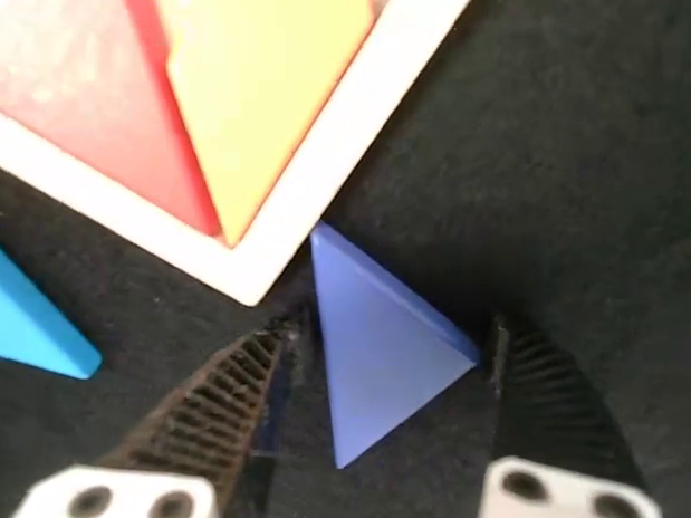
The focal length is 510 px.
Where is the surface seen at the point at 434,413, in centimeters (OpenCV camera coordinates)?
(2.3, 3.9, 13.0)

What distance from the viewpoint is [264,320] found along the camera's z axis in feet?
0.388

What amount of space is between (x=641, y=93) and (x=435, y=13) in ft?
0.135

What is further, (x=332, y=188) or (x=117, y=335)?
(x=117, y=335)

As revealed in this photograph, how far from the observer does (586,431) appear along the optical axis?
8.6cm

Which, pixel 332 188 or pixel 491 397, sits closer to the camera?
pixel 332 188

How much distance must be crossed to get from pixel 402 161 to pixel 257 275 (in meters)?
0.038

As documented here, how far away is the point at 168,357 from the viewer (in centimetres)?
12.5

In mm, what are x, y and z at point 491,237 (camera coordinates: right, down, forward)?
(31, -5, 106)

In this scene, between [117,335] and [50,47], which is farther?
[117,335]

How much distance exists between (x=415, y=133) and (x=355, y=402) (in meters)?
0.064

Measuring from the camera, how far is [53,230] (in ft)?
0.356

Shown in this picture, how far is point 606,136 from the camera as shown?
0.096 metres

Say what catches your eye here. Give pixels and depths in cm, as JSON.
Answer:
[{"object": "violet-blue triangle", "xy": [380, 356], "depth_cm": 11.5}]

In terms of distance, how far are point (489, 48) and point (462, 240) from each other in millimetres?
38

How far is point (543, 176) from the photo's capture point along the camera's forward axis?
10.0 cm

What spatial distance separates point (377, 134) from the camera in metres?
0.097

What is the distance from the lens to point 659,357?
0.392 feet
